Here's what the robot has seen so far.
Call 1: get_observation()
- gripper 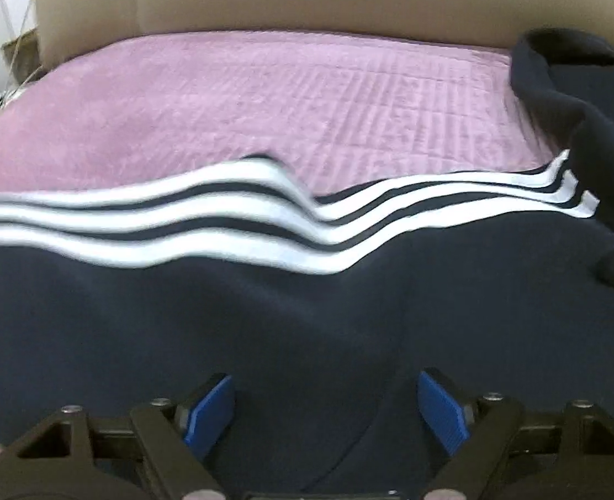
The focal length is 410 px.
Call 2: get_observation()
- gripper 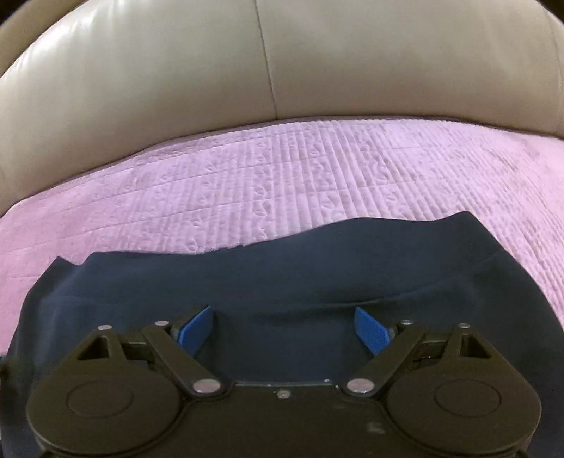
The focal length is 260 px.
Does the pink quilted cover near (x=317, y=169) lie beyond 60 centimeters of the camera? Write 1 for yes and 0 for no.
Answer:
0
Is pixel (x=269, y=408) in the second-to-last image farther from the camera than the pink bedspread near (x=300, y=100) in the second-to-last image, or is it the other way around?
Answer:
the pink bedspread near (x=300, y=100) in the second-to-last image
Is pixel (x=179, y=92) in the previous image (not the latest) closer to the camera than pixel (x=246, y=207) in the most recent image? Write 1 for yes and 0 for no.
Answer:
0
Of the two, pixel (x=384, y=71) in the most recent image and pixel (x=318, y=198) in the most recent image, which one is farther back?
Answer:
pixel (x=384, y=71) in the most recent image
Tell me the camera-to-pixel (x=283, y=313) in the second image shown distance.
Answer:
13.3 centimeters
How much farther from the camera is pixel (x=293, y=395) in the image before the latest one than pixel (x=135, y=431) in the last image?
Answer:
8.7 centimeters
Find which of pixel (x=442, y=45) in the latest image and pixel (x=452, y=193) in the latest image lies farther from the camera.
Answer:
pixel (x=442, y=45) in the latest image
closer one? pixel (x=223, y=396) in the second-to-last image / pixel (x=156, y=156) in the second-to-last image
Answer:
pixel (x=223, y=396) in the second-to-last image
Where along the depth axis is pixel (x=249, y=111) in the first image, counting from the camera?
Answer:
33.5 centimeters
